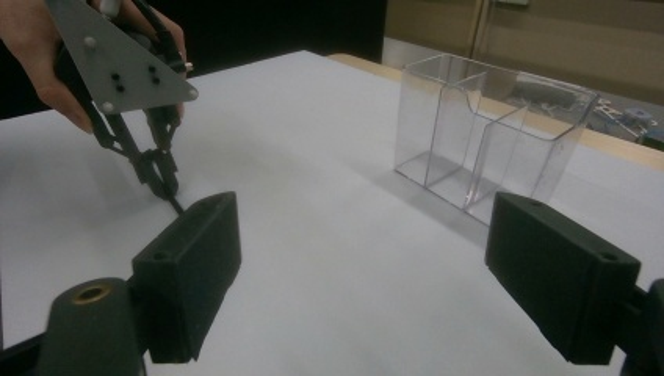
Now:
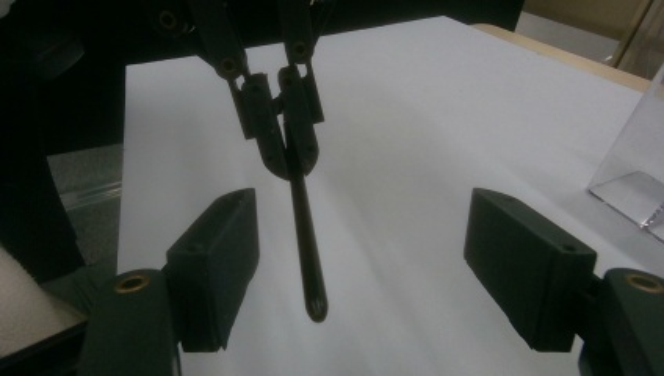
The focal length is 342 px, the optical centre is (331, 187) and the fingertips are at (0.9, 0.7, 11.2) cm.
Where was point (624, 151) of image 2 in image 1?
[409, 135]
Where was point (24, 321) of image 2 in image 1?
out of view
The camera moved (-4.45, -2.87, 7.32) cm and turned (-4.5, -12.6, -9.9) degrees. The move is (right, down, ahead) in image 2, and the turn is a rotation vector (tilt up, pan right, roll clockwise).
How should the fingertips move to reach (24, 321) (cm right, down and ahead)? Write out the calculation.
Match in image 1: out of view, so can't triangulate
Depth ≈ 15.9 cm
Right of the camera = (x − centre x) × depth / focal length = (24 − 331) × 15.9 / 342 = -14.3 cm
Down from the camera = (y − centre y) × depth / focal length = (321 − 187) × 15.9 / 342 = 6.2 cm
From the fingertips = (right, down, depth) − fingertips = (-14.3, 6.2, 15.9) − (0.9, 0.7, 11.2) = (-15.2, 5.5, 4.7) cm
Is that point where the fingertips would close? no
